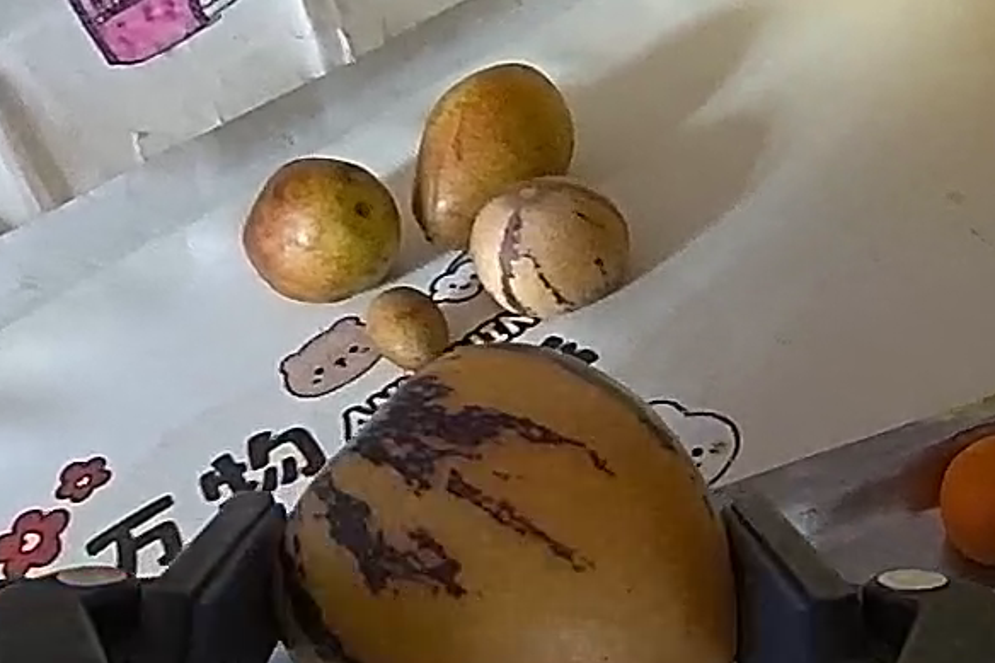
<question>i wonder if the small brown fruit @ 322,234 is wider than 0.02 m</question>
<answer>yes</answer>
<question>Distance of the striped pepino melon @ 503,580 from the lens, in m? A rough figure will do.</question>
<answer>approximately 0.11 m</answer>
